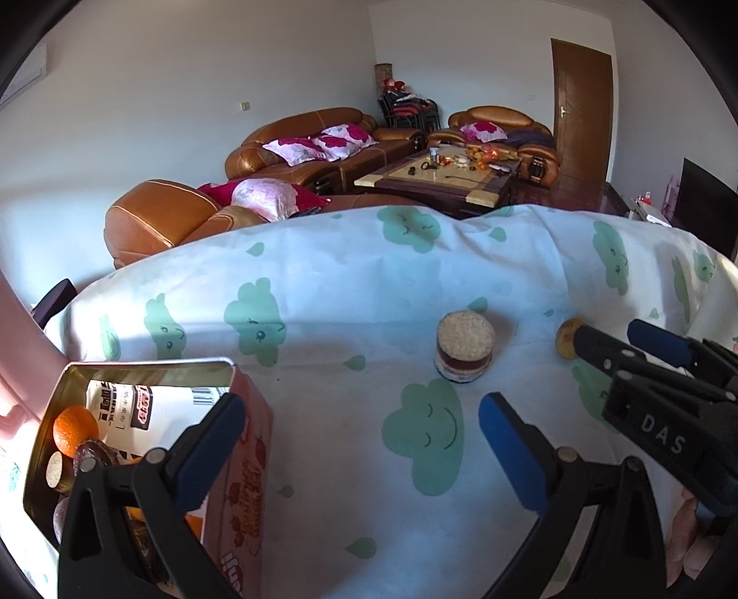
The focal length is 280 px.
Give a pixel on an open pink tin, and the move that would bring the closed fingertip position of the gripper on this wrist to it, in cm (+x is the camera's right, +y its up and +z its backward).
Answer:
[245,466], offset (-5.4, -3.6, 1.9)

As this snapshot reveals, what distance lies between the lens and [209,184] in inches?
63.12

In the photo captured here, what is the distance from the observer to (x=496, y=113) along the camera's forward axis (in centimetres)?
257.6

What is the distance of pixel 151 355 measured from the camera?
202 mm

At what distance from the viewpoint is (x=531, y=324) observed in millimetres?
172

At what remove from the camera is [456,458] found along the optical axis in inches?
4.98

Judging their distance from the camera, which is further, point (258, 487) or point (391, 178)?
point (391, 178)

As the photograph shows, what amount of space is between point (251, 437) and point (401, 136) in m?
3.457

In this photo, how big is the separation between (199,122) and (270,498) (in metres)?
2.672

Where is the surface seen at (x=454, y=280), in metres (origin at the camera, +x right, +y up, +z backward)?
(0.058, 0.022, -0.168)

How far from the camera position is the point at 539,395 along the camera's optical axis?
0.466 feet

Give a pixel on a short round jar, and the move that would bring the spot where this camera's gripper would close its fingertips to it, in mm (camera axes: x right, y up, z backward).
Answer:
[465,353], offset (56, 14, -12)

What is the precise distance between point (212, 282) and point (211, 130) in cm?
254.8

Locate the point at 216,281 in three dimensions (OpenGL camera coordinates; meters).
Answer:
(-0.106, 0.025, -0.187)

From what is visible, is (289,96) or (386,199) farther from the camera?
(289,96)

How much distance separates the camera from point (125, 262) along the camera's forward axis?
1.190 m

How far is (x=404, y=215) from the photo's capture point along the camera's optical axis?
197 millimetres

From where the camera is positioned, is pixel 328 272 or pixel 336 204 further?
pixel 336 204

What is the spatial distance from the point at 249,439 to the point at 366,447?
0.061 metres
